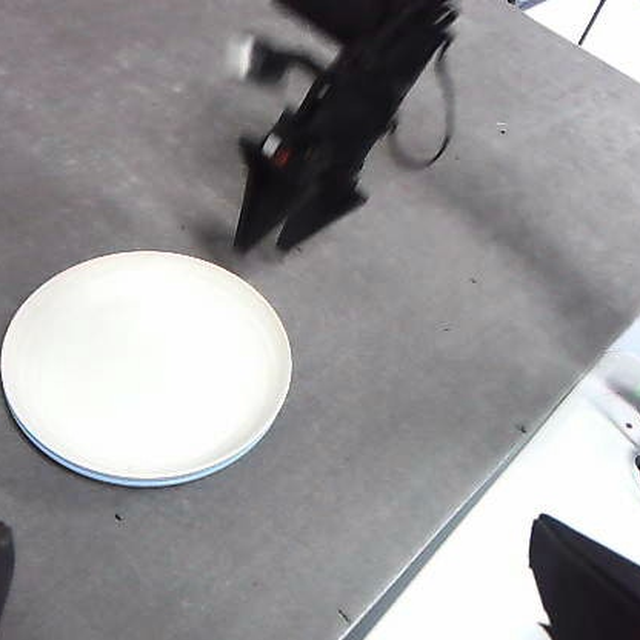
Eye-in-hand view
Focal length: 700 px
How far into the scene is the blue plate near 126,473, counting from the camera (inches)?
about 18.3 inches
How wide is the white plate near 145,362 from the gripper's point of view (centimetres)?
about 20.7 centimetres
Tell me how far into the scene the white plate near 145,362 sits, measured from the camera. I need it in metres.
about 0.517 metres
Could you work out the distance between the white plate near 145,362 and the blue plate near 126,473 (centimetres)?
about 9.1 centimetres
